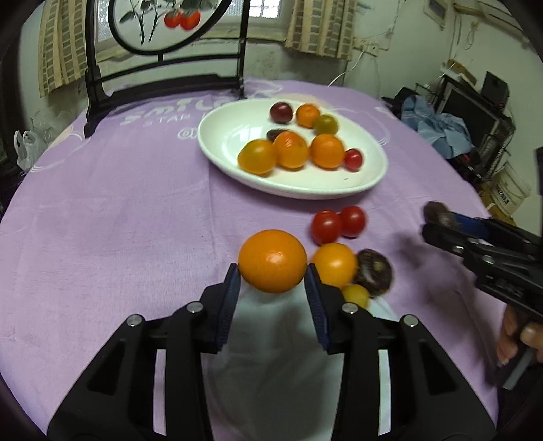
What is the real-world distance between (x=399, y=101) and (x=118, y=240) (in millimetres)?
1309

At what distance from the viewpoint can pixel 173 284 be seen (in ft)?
0.46

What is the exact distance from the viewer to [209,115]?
0.865 ft

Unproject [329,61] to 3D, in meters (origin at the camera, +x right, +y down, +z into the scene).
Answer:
(0.316, -0.835, 0.872)

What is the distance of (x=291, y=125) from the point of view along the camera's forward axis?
0.33 meters

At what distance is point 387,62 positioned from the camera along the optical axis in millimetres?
881

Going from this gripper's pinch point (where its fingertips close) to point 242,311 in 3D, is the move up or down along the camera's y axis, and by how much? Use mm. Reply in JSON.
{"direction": "down", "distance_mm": 34}

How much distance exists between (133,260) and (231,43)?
40.57 inches

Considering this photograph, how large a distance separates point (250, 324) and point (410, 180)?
0.30m

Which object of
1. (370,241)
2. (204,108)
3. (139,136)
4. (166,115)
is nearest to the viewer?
(370,241)

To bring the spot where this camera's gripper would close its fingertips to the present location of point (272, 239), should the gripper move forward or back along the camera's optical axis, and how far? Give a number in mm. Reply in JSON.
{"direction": "back", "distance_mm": 21}

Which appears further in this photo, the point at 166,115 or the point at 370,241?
the point at 166,115

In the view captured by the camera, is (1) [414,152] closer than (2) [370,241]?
No

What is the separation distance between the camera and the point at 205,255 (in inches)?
6.37

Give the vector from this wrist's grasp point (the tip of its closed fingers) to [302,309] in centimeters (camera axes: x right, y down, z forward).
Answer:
(2.4, 3.5, 1.2)

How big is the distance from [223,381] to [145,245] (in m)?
0.13

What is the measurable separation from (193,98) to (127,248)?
14.10 inches

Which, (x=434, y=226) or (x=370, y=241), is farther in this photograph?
(x=370, y=241)

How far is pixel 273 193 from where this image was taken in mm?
191

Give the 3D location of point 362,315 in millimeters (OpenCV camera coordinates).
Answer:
(35, 38, 68)

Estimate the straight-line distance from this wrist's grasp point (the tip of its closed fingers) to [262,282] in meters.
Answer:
0.03

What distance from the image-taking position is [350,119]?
37.3 cm

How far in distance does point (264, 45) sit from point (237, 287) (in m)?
1.09

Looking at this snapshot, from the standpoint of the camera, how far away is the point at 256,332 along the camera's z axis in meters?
0.13

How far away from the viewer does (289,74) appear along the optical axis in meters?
0.92

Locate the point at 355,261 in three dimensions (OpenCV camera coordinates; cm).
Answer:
(6.4, 3.5, 14.7)

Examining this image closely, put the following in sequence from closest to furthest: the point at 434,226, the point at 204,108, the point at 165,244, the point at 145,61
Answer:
the point at 434,226 < the point at 165,244 < the point at 204,108 < the point at 145,61
